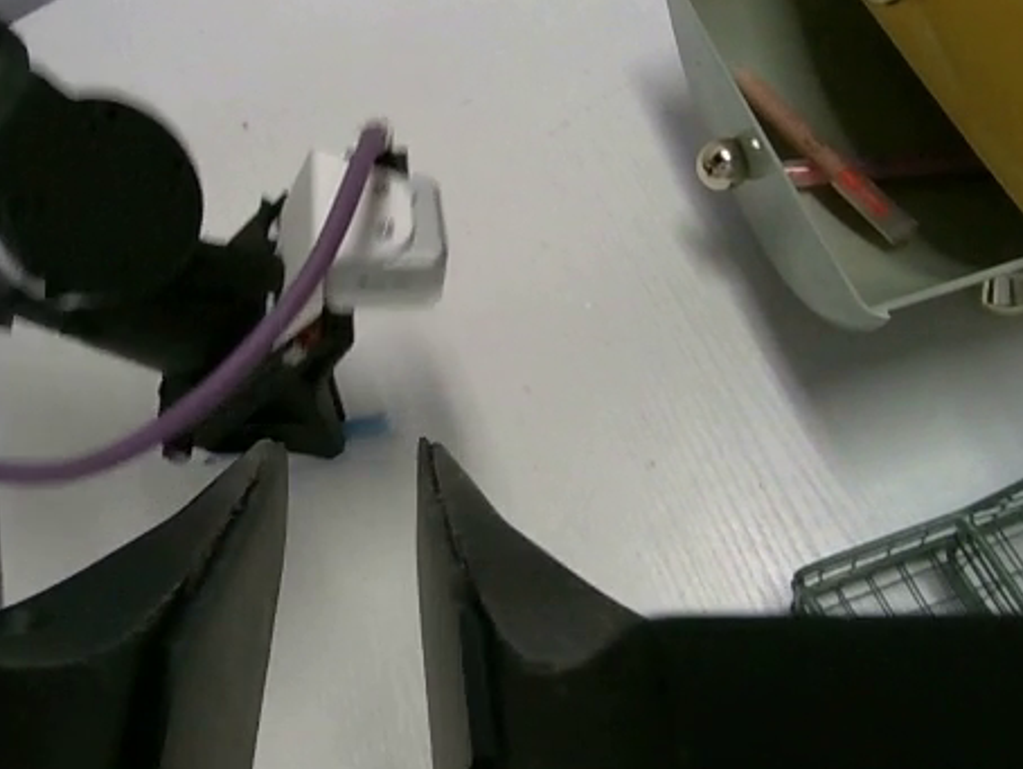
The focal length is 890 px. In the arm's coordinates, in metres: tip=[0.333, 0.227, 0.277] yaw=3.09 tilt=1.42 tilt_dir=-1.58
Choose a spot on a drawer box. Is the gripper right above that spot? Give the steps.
Drawer box: at (760, 1)
Going straight down, the gripper lands at: (555, 711)
Gap right in the picture ≈ 0.135 m
Gap up in the picture ≈ 0.305 m
Picture right, in the arm's axes = (cos(yaw), sin(yaw)) = (cos(3.09), sin(3.09)) = (-0.999, 0.052)
Picture up, in the arm's axes = (-sin(yaw), cos(yaw)) = (-0.052, -0.999)
Move = gap right × picture right + gap up × picture up = 0.135 × (-0.999, 0.052) + 0.305 × (-0.052, -0.999) = (-0.151, -0.298) m
New position = tip + move = (0.333, 0.227) + (-0.151, -0.298) = (0.182, -0.071) m
Distance to move = √((-0.151)² + (-0.298)²) = 0.334 m
Lined up (within 0.02 m)? 0.334 ≥ 0.02, so no
